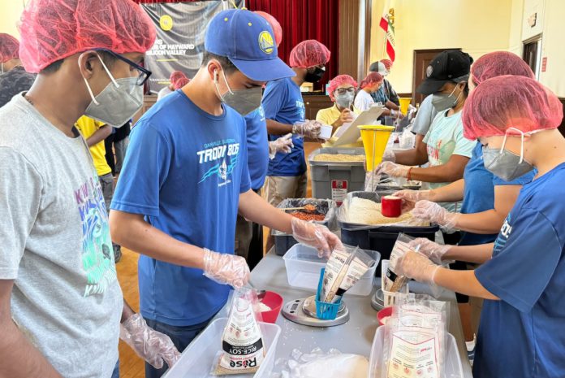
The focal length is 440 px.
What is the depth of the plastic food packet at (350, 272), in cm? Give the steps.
Opposite edges: (320, 299), (367, 253)
Physical span: about 17.3 cm
Span in the image = sqrt((367 - 320)^2 + (299 - 253)^2) = 66 px
Distance from the camera = focal length * physical span / span in the image = 440 * 17.3 / 66 = 115.3 cm
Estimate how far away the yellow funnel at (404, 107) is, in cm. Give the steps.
Opposite edges: (405, 97), (405, 115)
Physical span: about 24.7 cm
Span in the image = 115 - 97 = 18 px
Distance from the camera = focal length * physical span / span in the image = 440 * 24.7 / 18 = 603.8 cm
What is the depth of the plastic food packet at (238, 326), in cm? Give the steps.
Opposite edges: (246, 287), (227, 374)
Physical span: about 18.5 cm
Span in the image = sqrt((246 - 227)^2 + (374 - 287)^2) = 89 px
Distance from the camera = focal length * physical span / span in the image = 440 * 18.5 / 89 = 91.5 cm
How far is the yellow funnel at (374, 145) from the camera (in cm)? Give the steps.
Opposite edges: (374, 124), (374, 171)
Physical span: about 23.2 cm
Span in the image = 171 - 124 = 47 px
Distance from the camera = focal length * physical span / span in the image = 440 * 23.2 / 47 = 217.2 cm
